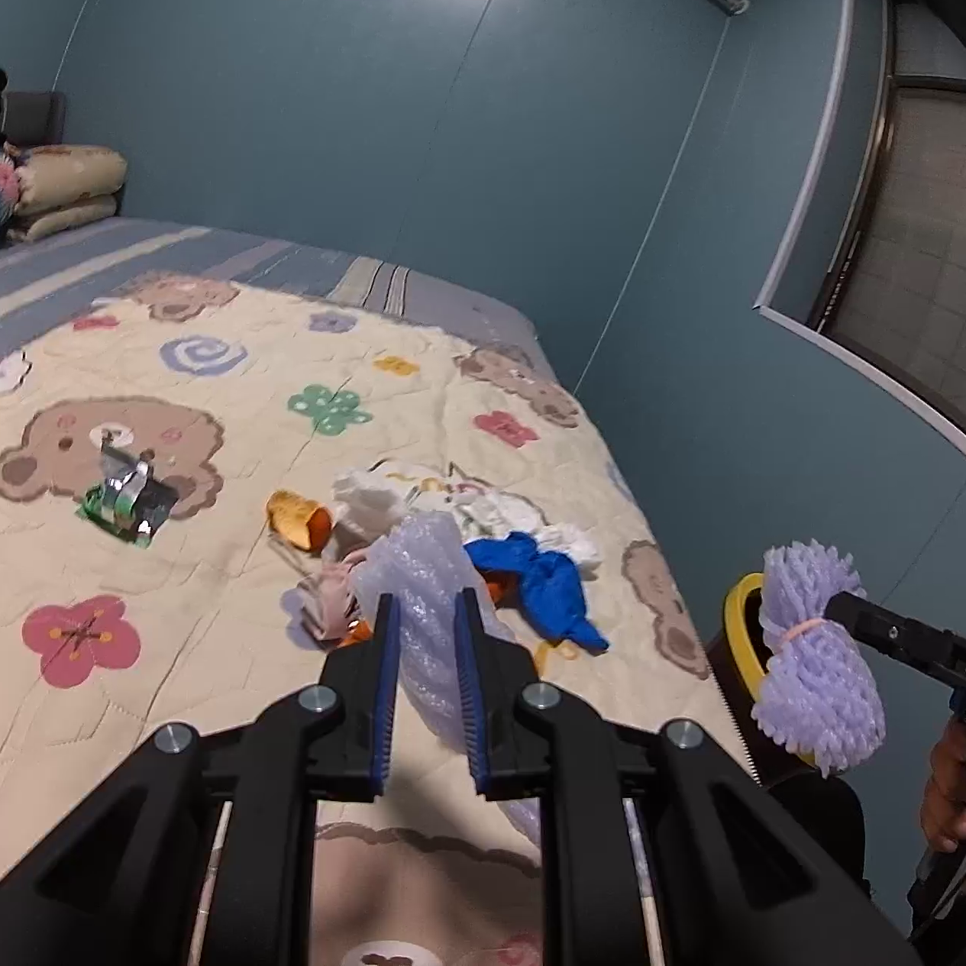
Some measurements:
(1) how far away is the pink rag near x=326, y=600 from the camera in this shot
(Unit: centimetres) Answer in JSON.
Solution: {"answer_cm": 28.0}
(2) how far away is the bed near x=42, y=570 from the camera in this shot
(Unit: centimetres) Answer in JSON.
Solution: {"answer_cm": 24.4}
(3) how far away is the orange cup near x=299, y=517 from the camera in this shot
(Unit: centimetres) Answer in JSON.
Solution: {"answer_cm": 35.9}
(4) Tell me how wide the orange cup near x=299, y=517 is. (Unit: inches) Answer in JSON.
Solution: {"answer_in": 1.6}
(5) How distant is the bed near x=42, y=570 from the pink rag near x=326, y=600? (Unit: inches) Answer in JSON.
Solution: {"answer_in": 8.2}
